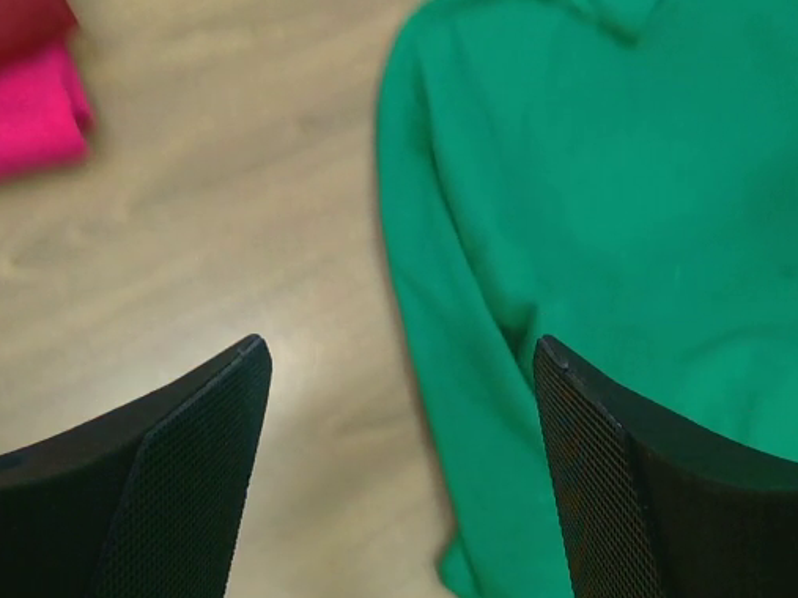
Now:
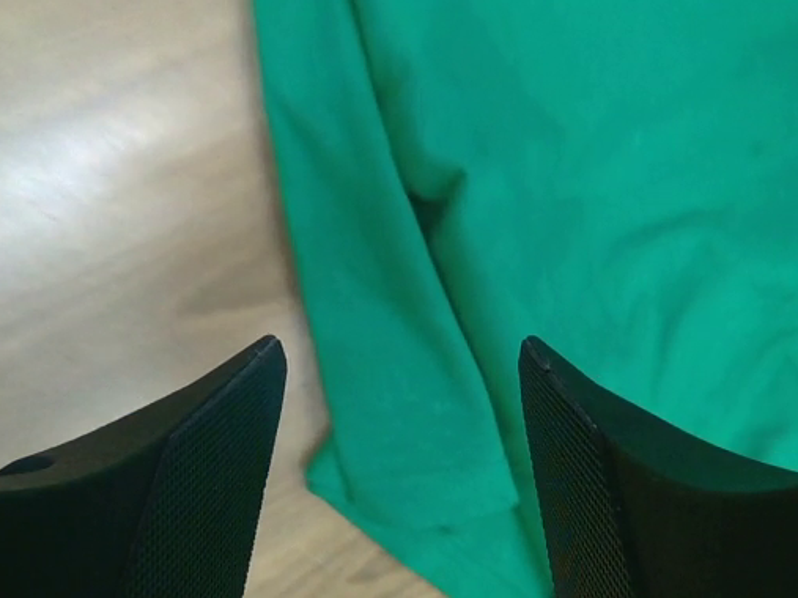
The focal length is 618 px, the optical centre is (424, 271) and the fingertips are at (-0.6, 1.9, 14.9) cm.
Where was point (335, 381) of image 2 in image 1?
[457, 483]
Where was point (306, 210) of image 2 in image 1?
[424, 345]
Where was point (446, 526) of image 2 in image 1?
out of view
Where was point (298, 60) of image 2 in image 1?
[412, 244]
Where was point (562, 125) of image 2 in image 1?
[612, 268]
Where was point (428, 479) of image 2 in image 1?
[543, 565]
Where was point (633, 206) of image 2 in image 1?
[686, 327]
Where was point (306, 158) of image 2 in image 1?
[422, 309]
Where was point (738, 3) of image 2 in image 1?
[738, 166]
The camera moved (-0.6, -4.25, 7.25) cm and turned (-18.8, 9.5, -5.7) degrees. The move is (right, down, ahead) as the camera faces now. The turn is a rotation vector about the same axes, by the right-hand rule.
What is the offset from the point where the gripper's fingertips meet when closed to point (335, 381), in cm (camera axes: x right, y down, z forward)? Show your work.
In image 1: (457, 483)
Lens distortion: small
Without the rotation = (457, 483) rotated by (18.8, -9.5, 5.7) degrees = (344, 270)
Parallax in y = 270 − 381 = -111 px
Pixels from centre = 270 − 271 = -1 px
Depth = (focal length × move down − pixels from centre × move ahead) / parallax = (618 × (-4.25) − (-1) × 7.25) / (-111) = (-2626.5 − (-7.25)) / (-111) = -2619.25 / (-111) = 23.6 cm
Right of the camera = (x − centre x) × depth / focal length = (335 − 424) × 23.6 / 618 = -3.4 cm
Down from the camera = (y − centre y) × depth / focal length = (381 − 271) × 23.6 / 618 = 4.2 cm
From the fingertips = (right, down, depth) − fingertips = (-3.4, 4.2, 23.6) − (-0.6, 1.9, 14.9) = (-2.8, 2.3, 8.7) cm
Would the fingertips close on that exact spot? no
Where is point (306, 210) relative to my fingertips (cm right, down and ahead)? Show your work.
In image 1: (424, 345)
Lens distortion: small
Without the rotation = (424, 345) rotated by (18.8, -9.5, 5.7) degrees = (322, 134)
Parallax in y = 134 − 210 = -76 px
Pixels from centre = 134 − 271 = -137 px
Depth = (focal length × move down − pixels from centre × move ahead) / parallax = (618 × (-4.25) − (-137) × 7.25) / (-76) = (-2626.5 − (-993.25)) / (-76) = -1633.25 / (-76) = 21.5 cm
Right of the camera = (x − centre x) × depth / focal length = (306 − 424) × 21.5 / 618 = -4.1 cm
Down from the camera = (y − centre y) × depth / focal length = (210 − 271) × 21.5 / 618 = -2.1 cm
From the fingertips = (right, down, depth) − fingertips = (-4.1, -2.1, 21.5) − (-0.6, 1.9, 14.9) = (-3.5, -4.0, 6.6) cm
Would the fingertips close on that exact spot? no
